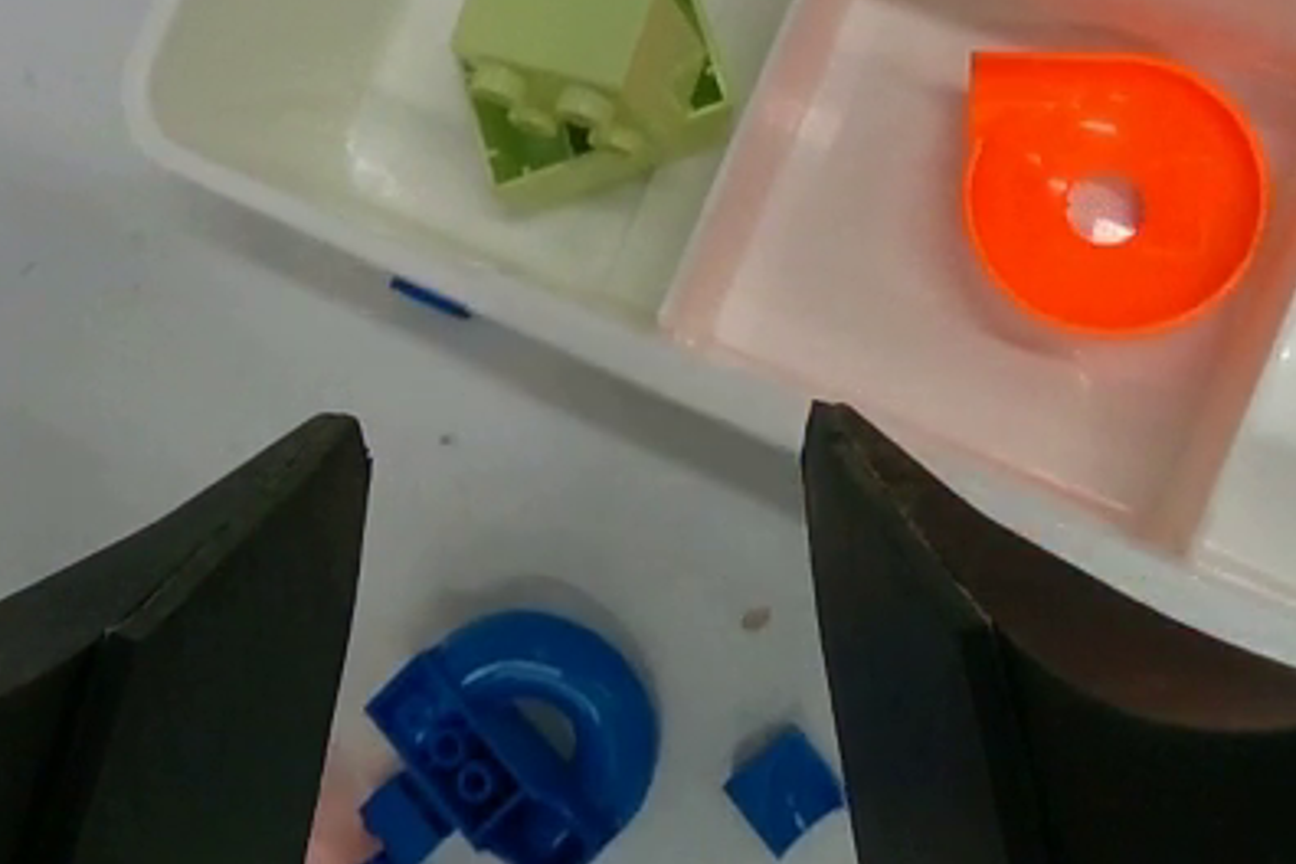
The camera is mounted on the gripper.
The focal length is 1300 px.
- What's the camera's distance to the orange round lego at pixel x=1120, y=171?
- 8.4 inches
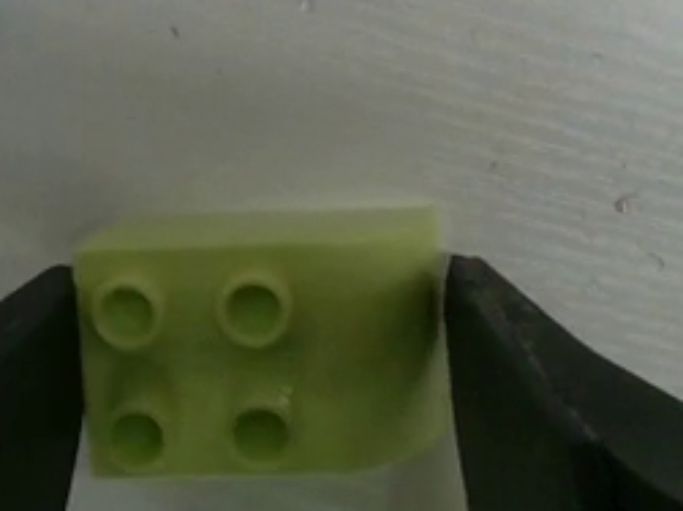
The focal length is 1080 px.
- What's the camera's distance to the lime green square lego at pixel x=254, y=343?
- 5.4 inches
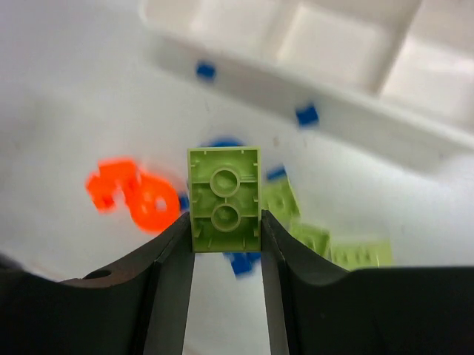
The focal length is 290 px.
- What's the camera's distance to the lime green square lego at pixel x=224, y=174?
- 5.2 inches
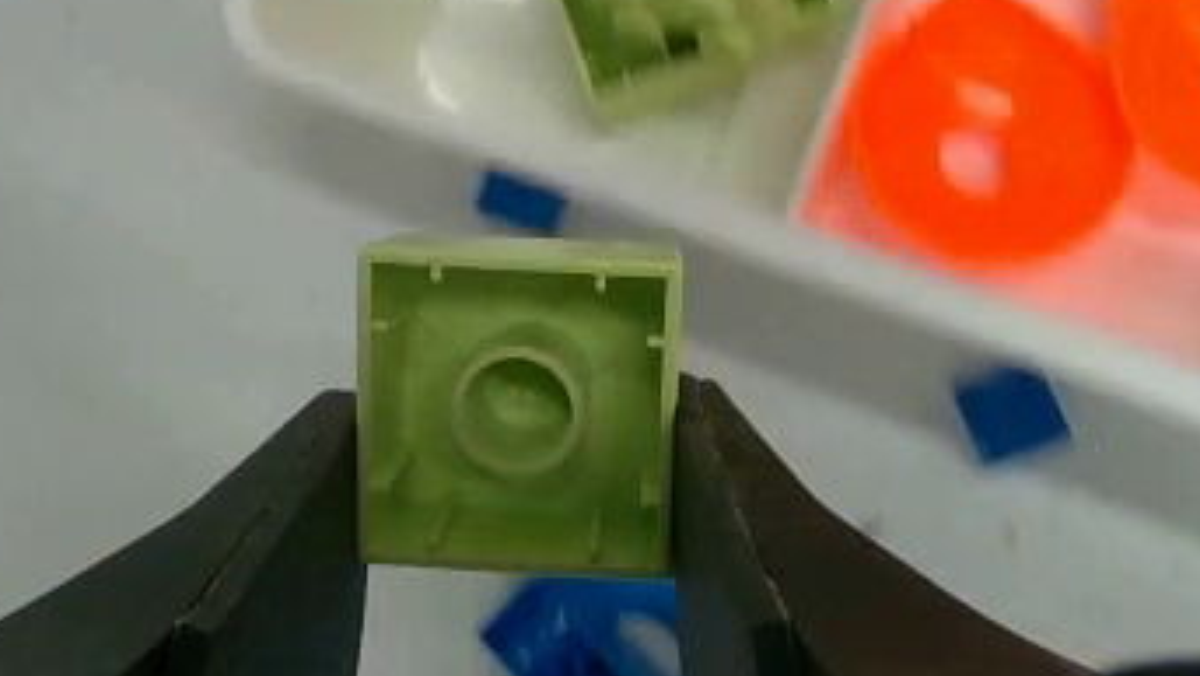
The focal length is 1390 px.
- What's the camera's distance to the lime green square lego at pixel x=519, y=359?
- 5.5 inches
